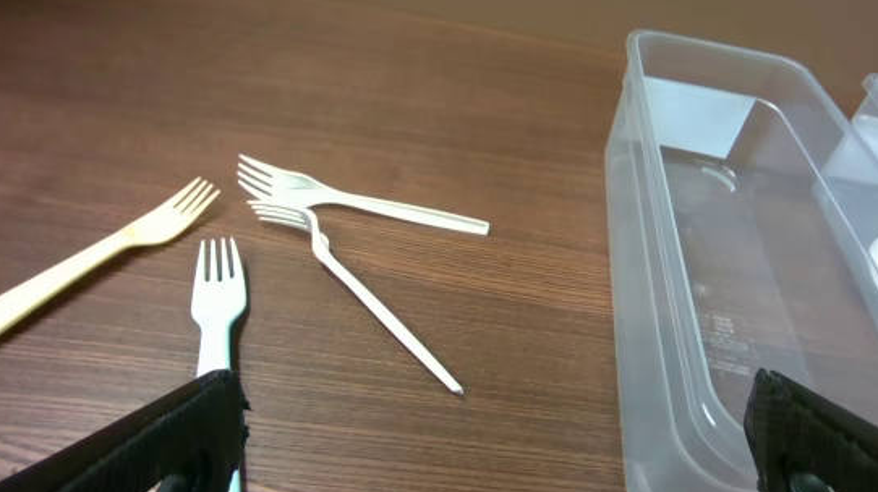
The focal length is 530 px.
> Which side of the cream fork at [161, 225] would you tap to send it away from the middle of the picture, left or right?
Right
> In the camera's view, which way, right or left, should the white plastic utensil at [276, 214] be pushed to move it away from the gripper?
Left
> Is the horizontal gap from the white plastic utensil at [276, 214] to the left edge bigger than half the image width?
No
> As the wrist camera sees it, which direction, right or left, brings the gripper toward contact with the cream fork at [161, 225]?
Left
